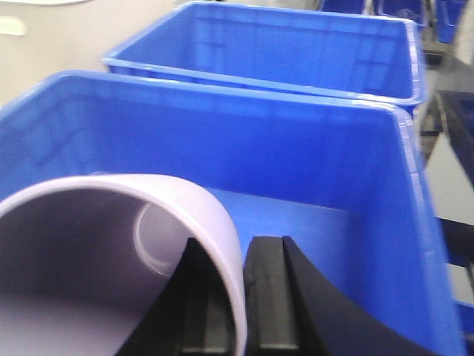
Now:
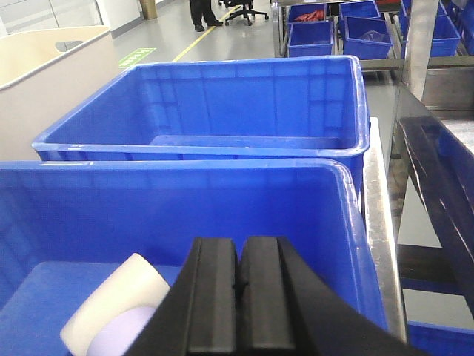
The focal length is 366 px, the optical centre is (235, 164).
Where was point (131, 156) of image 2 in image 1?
[197, 81]
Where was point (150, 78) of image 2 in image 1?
[204, 16]
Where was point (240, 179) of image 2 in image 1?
[302, 113]
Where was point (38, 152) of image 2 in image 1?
[107, 67]
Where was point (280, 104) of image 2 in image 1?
[326, 60]
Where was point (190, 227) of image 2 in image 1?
[243, 154]
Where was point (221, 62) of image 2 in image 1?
[277, 9]
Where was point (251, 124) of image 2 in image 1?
[294, 77]
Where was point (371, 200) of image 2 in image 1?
hidden
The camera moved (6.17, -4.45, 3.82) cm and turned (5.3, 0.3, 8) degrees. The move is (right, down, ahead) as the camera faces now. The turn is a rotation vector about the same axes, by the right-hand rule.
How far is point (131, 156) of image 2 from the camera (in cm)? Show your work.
In image 1: (197, 81)
Lens distortion: small
Without the rotation = (197, 81) rotated by (-5.3, -0.3, -8) degrees = (187, 122)
Disparity in x = 187 - 131 = 56 px
Pixels from centre = 187 - 235 = -48 px
Depth = (focal length * move right - pixels from centre * move ahead) / disparity = (366 * 6.17 - (-48) * 3.82) / 56 = (2258.22 - (-183.36)) / 56 = 2441.58 / 56 = 43.6 cm
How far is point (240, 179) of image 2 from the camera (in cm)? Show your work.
In image 1: (302, 113)
Lens distortion: small
Without the rotation = (302, 113) rotated by (-5.3, -0.3, -8) degrees = (294, 139)
Disparity in x = 294 - 240 = 54 px
Pixels from centre = 294 - 235 = 59 px
Depth = (focal length * move right - pixels from centre * move ahead) / disparity = (366 * 6.17 - 59 * 3.82) / 54 = (2258.22 - 225.38) / 54 = 2032.84 / 54 = 37.6 cm
